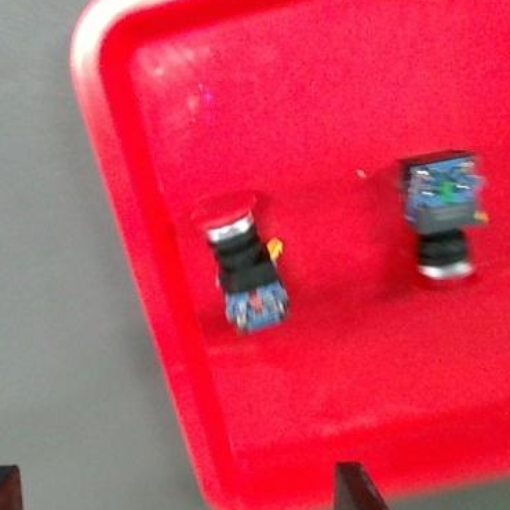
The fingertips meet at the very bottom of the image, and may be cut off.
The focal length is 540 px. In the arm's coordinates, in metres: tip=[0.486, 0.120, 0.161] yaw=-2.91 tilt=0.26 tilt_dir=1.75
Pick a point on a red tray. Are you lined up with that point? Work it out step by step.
Red tray: pixel (281, 80)
Spot straight below the gripper: (199, 305)
Error right in the image ≈ 0.046 m
Error up in the image ≈ 0.126 m
Image right, in the arm's axes = (cos(yaw), sin(yaw)) = (cos(-2.91), sin(-2.91)) = (-0.973, -0.230)
Image up, in the arm's axes = (-sin(yaw), cos(yaw)) = (0.230, -0.973)
Move = error right · image right + error up · image up = 0.046 · (-0.973, -0.230) + 0.126 · (0.230, -0.973) = (-0.016, -0.133) m
Target = tip + move = (0.486, 0.120) + (-0.016, -0.133) = (0.470, -0.013) m
Distance to move = √((-0.016)² + (-0.133)²) = 0.134 m
Lined up (within 0.02 m)? 0.134 ≥ 0.02, so no
